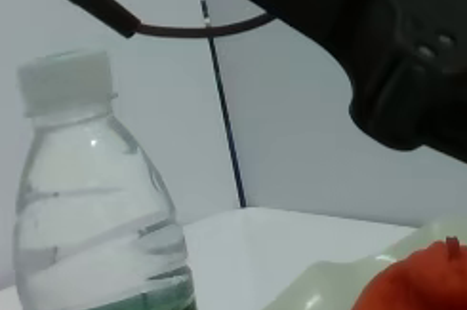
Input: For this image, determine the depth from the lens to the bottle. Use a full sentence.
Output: From where the picture was taken, the bottle is about 39.5 cm away.
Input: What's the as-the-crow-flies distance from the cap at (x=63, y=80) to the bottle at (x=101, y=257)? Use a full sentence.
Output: The bottle at (x=101, y=257) lies at a distance from the cap at (x=63, y=80) of about 6.2 cm.
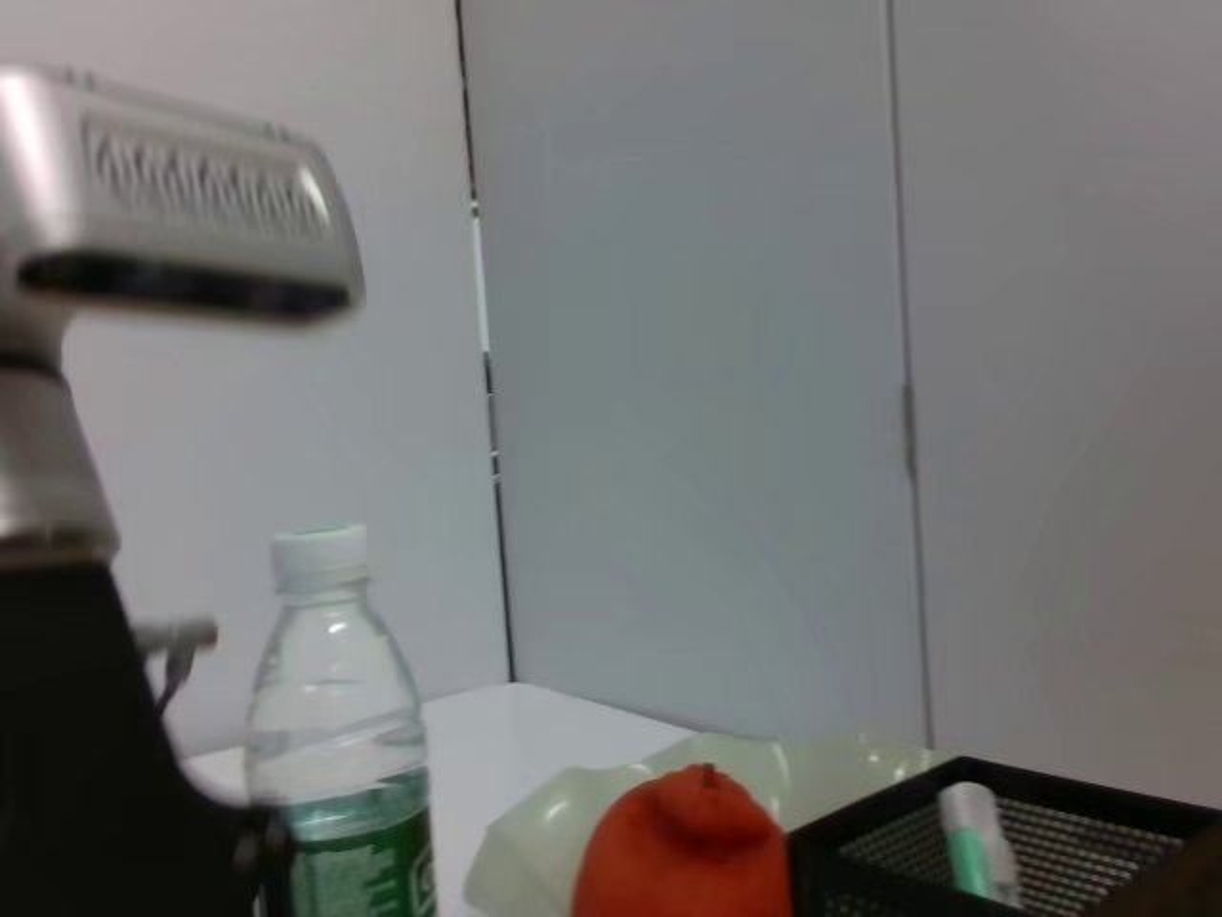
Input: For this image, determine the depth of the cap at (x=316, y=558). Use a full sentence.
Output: From where the picture was taken, the cap at (x=316, y=558) is about 37.8 cm away.
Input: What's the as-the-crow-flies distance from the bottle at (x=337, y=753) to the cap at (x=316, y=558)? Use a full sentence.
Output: The cap at (x=316, y=558) lies at a distance from the bottle at (x=337, y=753) of about 6.3 cm.
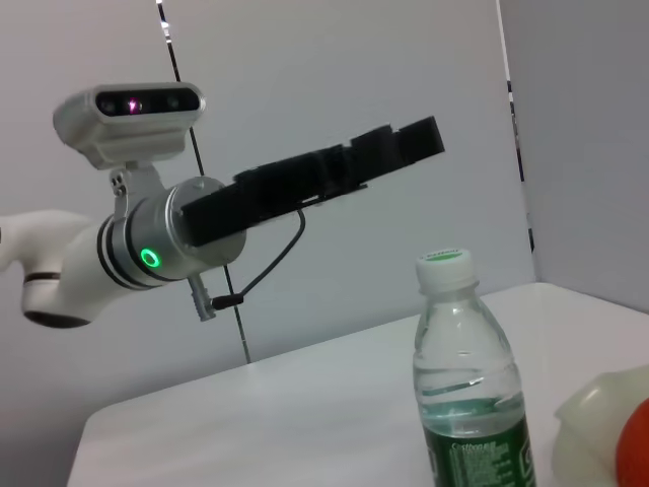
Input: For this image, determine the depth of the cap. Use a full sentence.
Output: From where the picture was taken, the cap is about 32.9 cm away.
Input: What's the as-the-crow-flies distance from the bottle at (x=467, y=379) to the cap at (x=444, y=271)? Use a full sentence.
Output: The cap at (x=444, y=271) lies at a distance from the bottle at (x=467, y=379) of about 6.1 cm.
